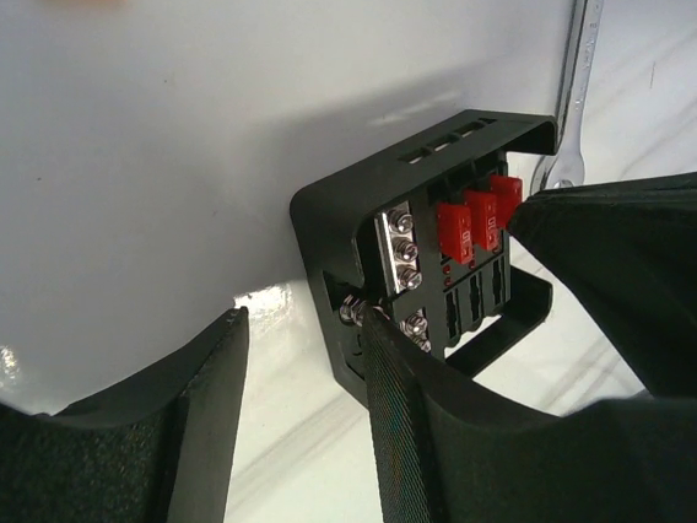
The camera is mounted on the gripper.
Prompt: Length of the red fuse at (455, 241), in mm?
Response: 19 mm.

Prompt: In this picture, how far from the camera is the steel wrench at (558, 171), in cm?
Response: 21.5 cm.

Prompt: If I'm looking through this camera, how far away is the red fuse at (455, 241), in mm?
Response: 147 mm.

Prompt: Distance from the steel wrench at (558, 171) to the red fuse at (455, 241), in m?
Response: 0.102 m.

